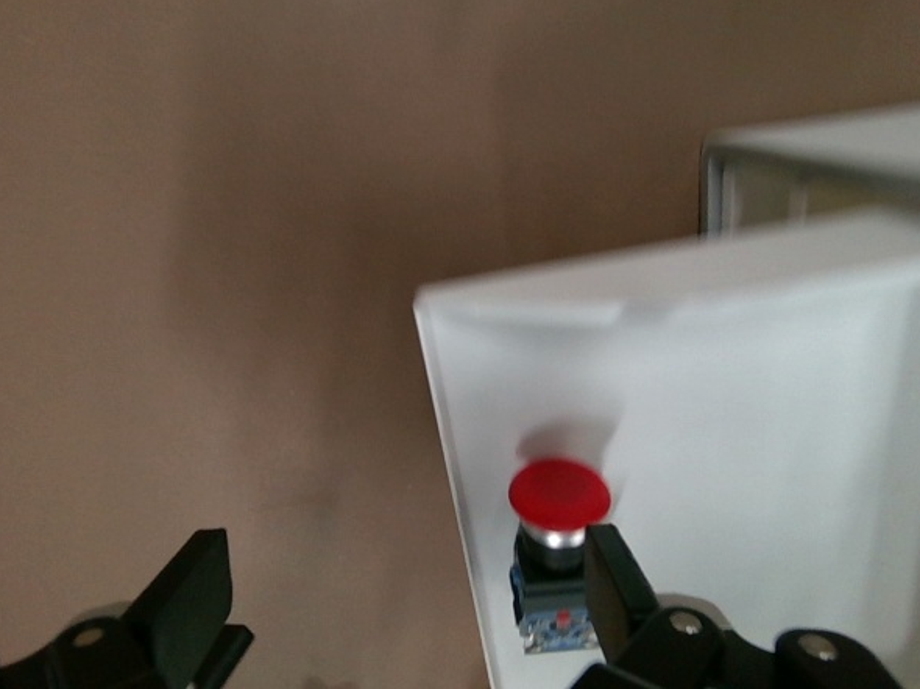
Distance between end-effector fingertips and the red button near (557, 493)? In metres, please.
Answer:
0.090 m
